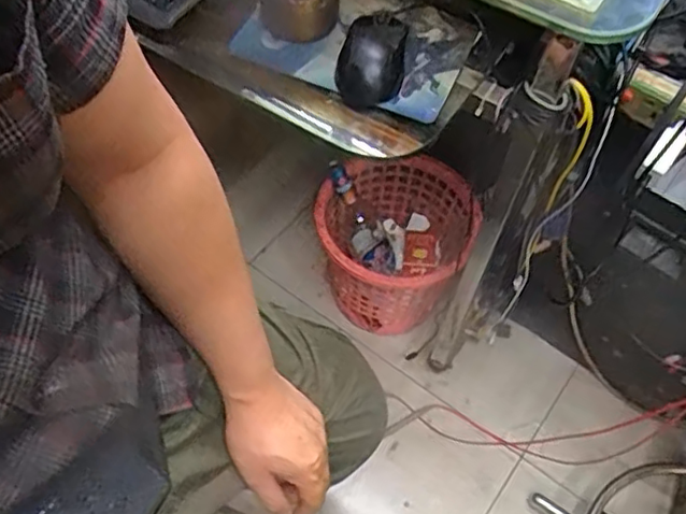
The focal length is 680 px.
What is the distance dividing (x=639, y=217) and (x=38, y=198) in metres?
0.80

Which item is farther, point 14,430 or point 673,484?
point 673,484

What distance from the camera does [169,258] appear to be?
49.1 cm

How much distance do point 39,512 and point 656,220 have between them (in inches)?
31.65

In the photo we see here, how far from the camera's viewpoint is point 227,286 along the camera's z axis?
52.4 centimetres

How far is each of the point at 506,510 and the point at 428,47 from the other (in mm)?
769

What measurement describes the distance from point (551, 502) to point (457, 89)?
0.73 m

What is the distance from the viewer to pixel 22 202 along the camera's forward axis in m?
0.34

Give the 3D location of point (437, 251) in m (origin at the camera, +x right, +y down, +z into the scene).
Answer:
(0.171, -0.011, 1.233)

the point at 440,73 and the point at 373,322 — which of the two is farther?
the point at 373,322

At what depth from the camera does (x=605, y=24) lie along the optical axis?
54.7 centimetres

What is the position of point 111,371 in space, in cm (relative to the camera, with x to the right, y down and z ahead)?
(-14.6, 7.2, 43.0)

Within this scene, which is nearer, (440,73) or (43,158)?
(43,158)

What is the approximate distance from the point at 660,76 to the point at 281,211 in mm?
788

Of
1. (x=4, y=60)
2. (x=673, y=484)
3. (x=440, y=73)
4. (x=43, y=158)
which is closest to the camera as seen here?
(x=4, y=60)

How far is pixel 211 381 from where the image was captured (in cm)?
61.1

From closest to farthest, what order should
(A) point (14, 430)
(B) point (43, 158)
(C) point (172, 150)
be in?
(B) point (43, 158)
(A) point (14, 430)
(C) point (172, 150)

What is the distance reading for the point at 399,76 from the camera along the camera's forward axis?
2.171 feet

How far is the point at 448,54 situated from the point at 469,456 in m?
0.71

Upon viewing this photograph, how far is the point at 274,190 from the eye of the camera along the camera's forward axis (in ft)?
4.43

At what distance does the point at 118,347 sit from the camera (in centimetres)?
45.0

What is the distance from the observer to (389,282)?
1.05 meters

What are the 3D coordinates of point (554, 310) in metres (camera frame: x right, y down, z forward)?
(0.336, 0.085, 1.077)
